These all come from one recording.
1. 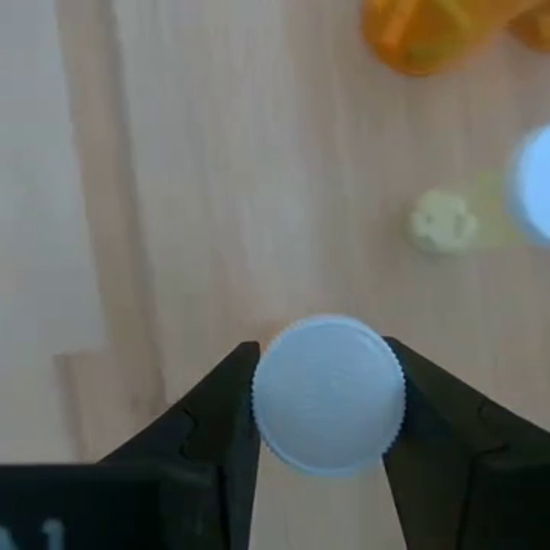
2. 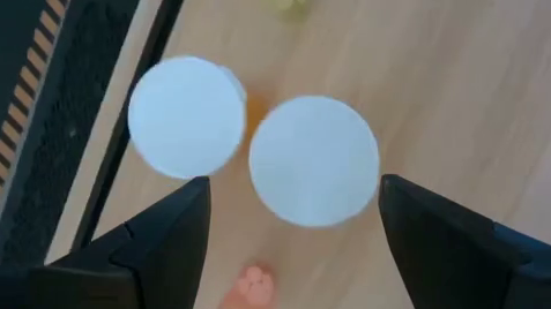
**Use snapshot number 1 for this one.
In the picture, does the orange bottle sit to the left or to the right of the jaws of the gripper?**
right

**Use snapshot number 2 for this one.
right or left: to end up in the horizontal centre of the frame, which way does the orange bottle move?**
right

